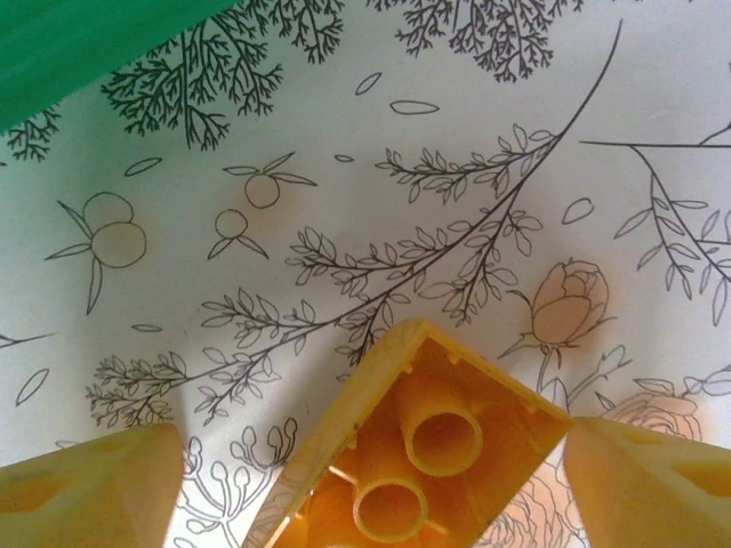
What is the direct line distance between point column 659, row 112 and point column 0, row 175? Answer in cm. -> 12.8
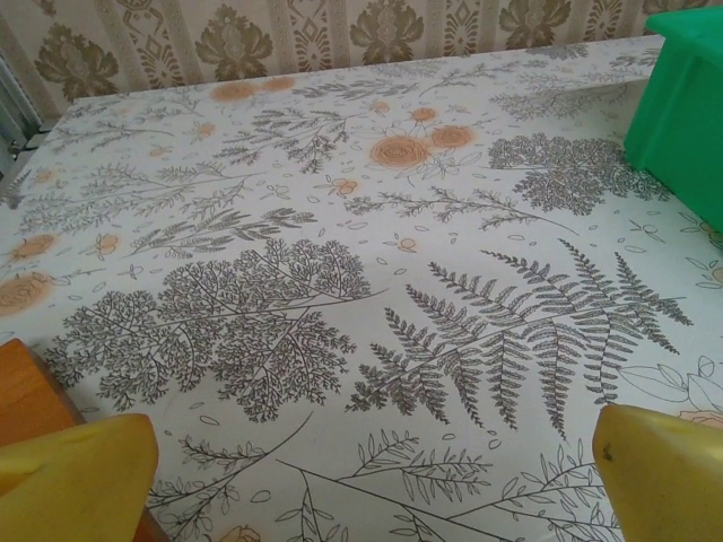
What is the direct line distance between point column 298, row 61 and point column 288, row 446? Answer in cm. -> 36.6
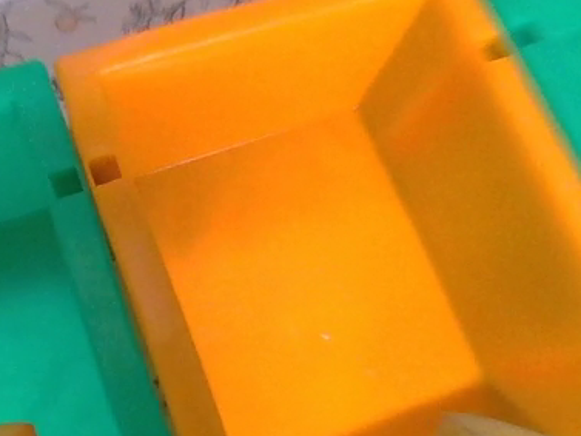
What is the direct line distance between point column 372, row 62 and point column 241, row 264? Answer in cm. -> 8.4
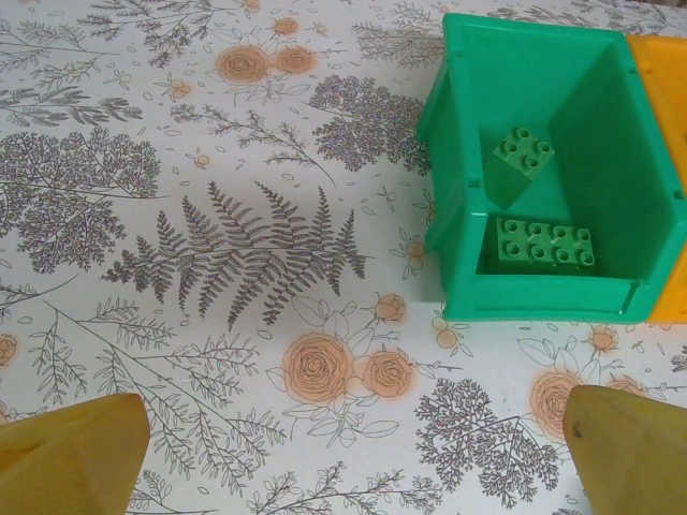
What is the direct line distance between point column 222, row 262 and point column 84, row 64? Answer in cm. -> 19.5
